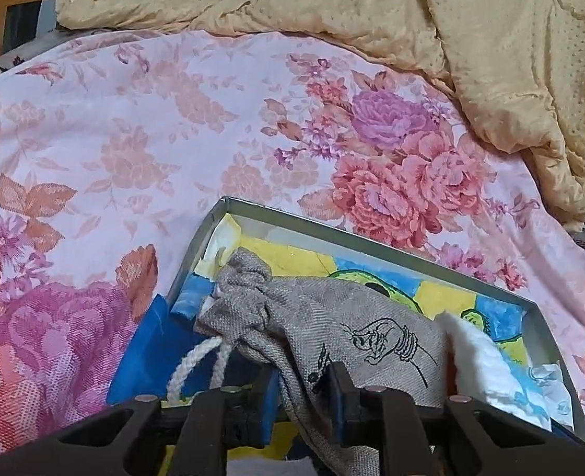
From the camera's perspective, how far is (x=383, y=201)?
1.508 feet

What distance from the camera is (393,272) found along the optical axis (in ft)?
1.189

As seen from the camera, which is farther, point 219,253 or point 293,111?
point 293,111

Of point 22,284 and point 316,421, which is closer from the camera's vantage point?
point 316,421

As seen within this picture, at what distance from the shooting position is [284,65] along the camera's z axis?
1.761 feet

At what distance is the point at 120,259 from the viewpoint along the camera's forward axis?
241mm

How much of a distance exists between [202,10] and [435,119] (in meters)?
0.418

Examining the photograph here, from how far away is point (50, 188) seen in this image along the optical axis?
0.790ft

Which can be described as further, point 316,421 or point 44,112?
point 44,112

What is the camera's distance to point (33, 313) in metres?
0.179

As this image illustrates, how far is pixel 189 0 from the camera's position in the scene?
57.9cm

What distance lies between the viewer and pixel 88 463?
57mm

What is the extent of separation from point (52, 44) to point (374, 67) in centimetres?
49.2

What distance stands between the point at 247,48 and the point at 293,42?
0.079m

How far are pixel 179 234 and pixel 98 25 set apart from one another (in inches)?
16.59

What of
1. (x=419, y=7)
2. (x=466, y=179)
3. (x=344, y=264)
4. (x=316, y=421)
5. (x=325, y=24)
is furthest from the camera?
(x=419, y=7)

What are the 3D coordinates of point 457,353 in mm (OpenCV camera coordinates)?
(83, 57, 178)

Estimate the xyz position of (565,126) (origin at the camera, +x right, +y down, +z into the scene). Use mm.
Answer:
(485, -215, 558)

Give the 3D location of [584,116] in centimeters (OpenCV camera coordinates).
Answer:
(53.3, -24.3, 55.0)

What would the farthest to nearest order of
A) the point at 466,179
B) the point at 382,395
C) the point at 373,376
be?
1. the point at 466,179
2. the point at 373,376
3. the point at 382,395

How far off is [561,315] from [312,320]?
1.351 ft

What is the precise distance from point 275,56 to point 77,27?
1.010 feet

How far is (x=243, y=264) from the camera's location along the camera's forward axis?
165 millimetres
